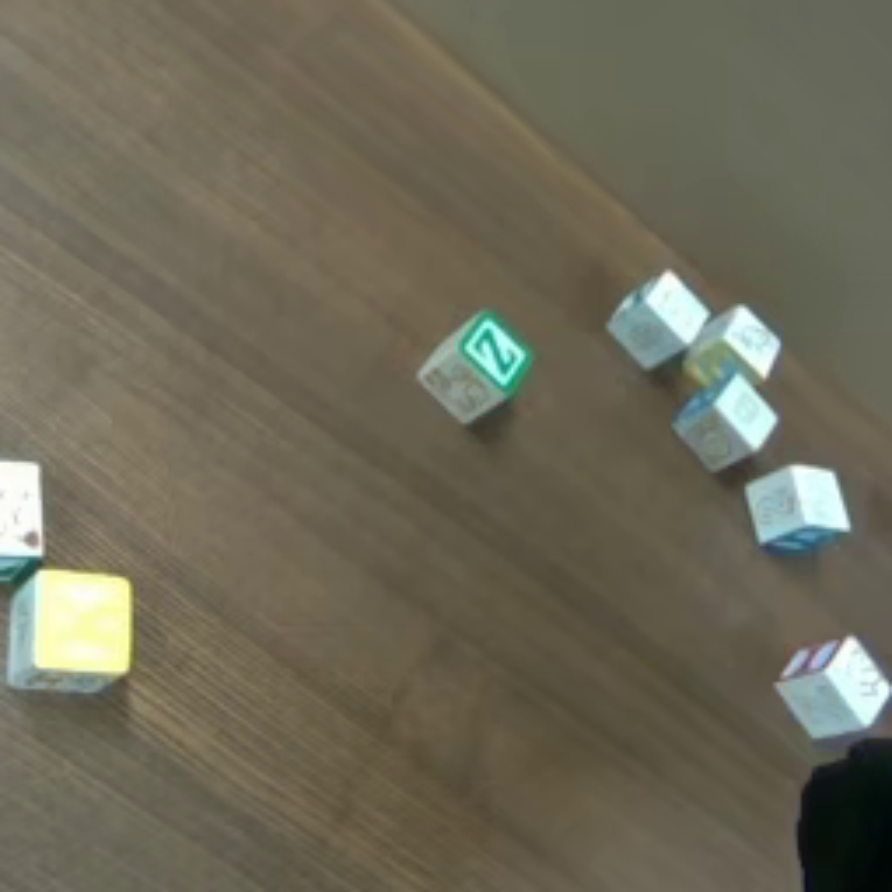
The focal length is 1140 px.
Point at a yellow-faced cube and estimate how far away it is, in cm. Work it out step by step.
Location: (75, 606)
Edge pixels: (12, 631), (131, 631)
Size in pixels = 131 - 12 = 119 px
Physical size ≈ 3.6 cm
Distance = focal length * physical size / size in pixels = 1140 * 3.6 / 119 = 34.5 cm
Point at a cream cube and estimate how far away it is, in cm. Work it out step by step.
Location: (834, 687)
Edge pixels: (794, 716), (872, 662)
Size in pixels = sqrt((872 - 794)^2 + (716 - 662)^2) = 95 px
Physical size ≈ 4.0 cm
Distance = focal length * physical size / size in pixels = 1140 * 4.0 / 95 = 48.0 cm
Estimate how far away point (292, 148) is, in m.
0.507
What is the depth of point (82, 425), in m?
0.402
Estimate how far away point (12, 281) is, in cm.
41.3
